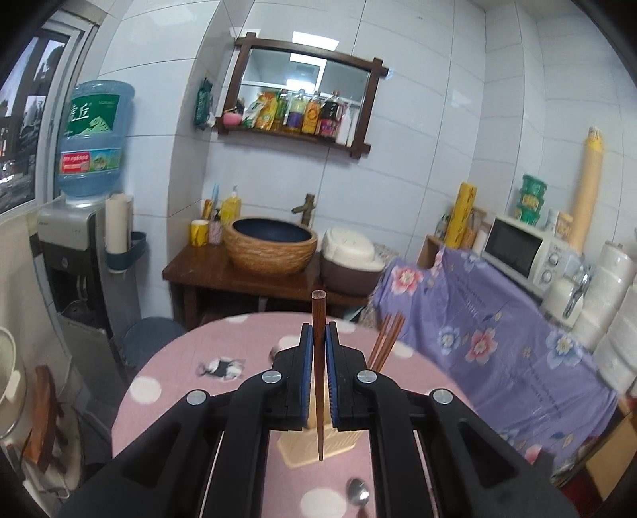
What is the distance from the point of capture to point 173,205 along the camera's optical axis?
2.583ft

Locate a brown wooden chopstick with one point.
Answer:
(319,319)

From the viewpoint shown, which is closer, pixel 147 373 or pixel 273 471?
pixel 273 471

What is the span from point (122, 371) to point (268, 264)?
0.778 m

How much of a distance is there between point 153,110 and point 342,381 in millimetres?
970

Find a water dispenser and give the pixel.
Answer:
(80, 239)

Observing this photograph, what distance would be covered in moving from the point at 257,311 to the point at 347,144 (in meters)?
0.897

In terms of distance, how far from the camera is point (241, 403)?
5.8cm

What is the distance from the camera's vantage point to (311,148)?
3.593ft

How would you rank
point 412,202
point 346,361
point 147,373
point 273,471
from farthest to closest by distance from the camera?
point 412,202 → point 147,373 → point 273,471 → point 346,361

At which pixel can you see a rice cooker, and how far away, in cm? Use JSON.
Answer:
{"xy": [350, 259], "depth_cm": 82.4}

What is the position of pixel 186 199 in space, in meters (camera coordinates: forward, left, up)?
(0.909, 0.566, 0.289)

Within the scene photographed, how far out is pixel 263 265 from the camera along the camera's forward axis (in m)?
0.860

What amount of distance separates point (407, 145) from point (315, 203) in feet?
1.964

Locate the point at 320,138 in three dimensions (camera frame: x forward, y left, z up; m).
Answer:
(0.997, -0.005, 0.585)

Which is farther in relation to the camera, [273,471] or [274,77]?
[274,77]

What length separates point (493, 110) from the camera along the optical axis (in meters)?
0.963

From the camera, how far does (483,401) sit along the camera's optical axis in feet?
2.213

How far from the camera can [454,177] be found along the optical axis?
1.242 meters

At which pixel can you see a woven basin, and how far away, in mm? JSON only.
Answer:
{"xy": [271, 251], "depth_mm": 829}

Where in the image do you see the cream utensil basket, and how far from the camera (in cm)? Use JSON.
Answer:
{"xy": [303, 450], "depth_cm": 27.5}

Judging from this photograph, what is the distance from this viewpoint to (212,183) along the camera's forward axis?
1089mm
